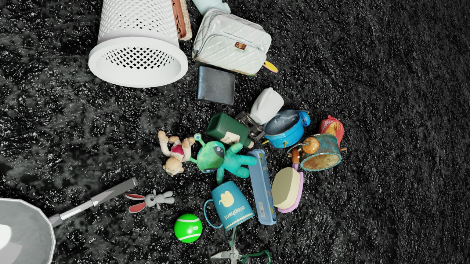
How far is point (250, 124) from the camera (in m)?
0.91
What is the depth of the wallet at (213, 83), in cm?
89.7
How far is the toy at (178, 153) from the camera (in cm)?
78.8
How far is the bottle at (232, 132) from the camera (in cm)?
88.7
